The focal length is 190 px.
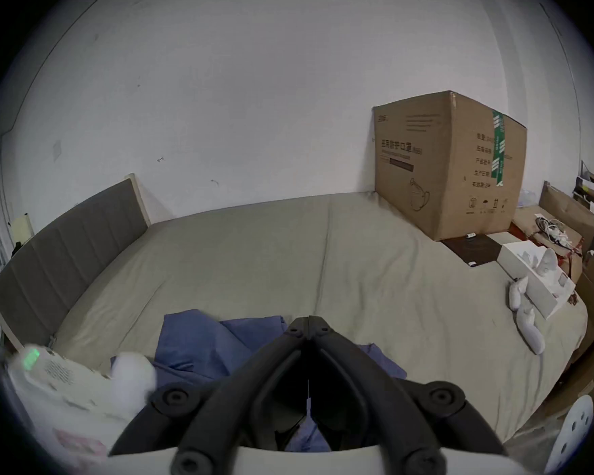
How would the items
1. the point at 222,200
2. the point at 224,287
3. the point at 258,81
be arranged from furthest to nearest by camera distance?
the point at 222,200
the point at 258,81
the point at 224,287

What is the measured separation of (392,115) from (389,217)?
0.48 metres

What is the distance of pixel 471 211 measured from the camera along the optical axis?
0.49 meters

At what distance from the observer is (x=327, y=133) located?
3.035ft

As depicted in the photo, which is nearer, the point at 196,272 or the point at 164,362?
the point at 164,362

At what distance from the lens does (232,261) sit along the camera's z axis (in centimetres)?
58.4

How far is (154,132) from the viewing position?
32.92 inches

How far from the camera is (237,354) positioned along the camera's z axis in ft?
0.99

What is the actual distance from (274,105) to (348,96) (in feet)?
1.30

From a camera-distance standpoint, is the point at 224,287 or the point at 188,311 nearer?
the point at 188,311

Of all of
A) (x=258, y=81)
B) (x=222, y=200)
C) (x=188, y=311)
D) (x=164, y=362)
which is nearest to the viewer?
(x=164, y=362)

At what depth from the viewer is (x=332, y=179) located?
3.435 feet

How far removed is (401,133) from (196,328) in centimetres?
97.5

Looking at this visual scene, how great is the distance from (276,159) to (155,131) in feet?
2.58

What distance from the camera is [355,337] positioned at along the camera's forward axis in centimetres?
31.4

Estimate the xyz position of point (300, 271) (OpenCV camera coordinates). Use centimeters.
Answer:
(0.8, 9.1, 50.4)

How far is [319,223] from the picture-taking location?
2.448 feet

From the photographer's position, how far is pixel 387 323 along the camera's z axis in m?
0.33

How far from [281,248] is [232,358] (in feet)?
1.24

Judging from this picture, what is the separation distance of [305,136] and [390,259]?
0.77 meters

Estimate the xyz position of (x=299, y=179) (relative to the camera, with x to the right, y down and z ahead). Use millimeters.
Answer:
(14, -323, 1043)

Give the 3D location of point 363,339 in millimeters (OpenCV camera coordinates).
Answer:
(120, 188, 307)

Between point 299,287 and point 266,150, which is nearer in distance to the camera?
point 299,287
